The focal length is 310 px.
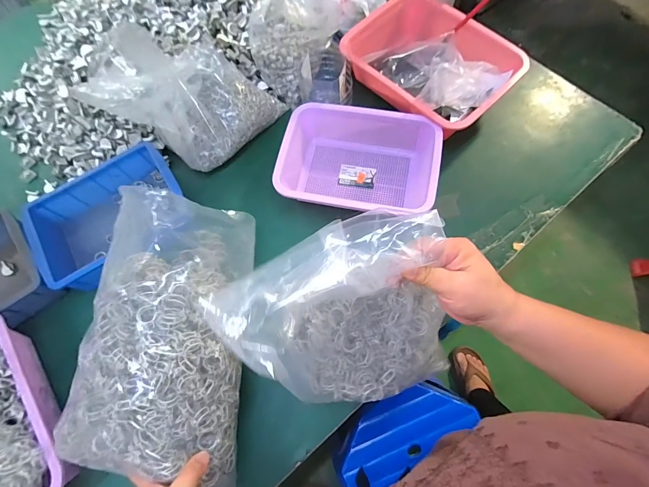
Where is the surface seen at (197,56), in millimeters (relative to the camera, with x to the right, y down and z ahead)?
(-231, -340, 586)

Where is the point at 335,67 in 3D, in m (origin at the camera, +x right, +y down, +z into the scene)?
(0.021, -0.326, 0.593)

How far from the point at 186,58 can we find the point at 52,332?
0.55 m

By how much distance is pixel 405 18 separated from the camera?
2.167ft

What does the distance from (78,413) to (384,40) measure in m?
0.81

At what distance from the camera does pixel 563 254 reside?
1.26m

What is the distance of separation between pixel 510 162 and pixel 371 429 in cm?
66.0

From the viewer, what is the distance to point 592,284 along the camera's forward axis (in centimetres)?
122.2

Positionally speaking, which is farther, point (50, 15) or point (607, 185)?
point (607, 185)

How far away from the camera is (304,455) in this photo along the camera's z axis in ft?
1.48

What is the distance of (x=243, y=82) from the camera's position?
588 mm

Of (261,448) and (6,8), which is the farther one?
(6,8)

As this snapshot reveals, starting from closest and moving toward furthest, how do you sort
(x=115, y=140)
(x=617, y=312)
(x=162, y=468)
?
(x=162, y=468) → (x=115, y=140) → (x=617, y=312)

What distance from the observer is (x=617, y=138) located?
1.906 ft

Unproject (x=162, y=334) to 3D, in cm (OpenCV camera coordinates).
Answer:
(-19.2, 10.8, 37.5)

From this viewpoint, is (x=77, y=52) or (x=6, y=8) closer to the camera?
(x=77, y=52)

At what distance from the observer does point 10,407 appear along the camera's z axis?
0.47 meters

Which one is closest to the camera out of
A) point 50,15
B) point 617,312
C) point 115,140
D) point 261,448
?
point 261,448

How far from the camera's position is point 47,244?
1.801 ft

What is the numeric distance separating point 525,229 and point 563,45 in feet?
5.20

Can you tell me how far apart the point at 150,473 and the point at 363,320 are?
0.30 metres

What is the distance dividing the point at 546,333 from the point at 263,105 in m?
0.57

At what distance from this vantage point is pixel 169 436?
366 millimetres
